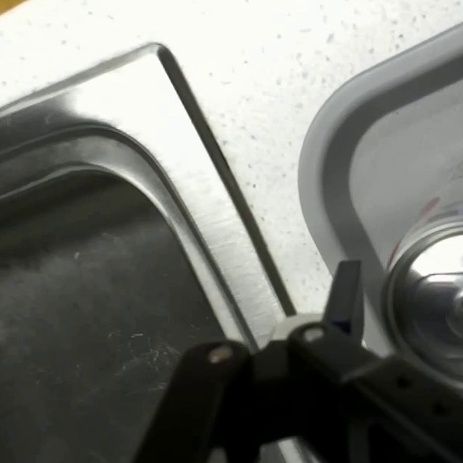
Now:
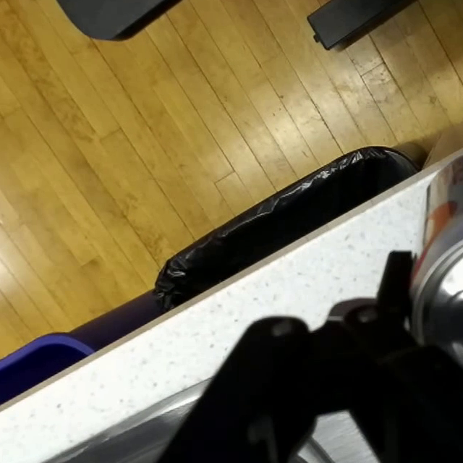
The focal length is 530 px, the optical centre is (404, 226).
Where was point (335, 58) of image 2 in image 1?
out of view
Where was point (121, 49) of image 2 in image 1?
out of view
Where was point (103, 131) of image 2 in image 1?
out of view
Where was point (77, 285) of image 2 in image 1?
hidden
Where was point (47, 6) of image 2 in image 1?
out of view
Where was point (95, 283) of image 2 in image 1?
hidden
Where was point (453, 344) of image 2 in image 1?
moved
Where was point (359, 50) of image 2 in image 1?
out of view
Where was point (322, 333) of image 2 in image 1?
on the gripper
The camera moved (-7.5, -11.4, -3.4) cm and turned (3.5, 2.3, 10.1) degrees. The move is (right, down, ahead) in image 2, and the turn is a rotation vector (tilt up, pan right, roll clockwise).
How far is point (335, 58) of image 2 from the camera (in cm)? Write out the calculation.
Match in image 1: out of view, so can't triangulate
Estimated depth ≈ 103.0 cm
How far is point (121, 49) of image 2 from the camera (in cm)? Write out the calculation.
Match in image 1: out of view, so can't triangulate
Estimated depth ≈ 107.7 cm
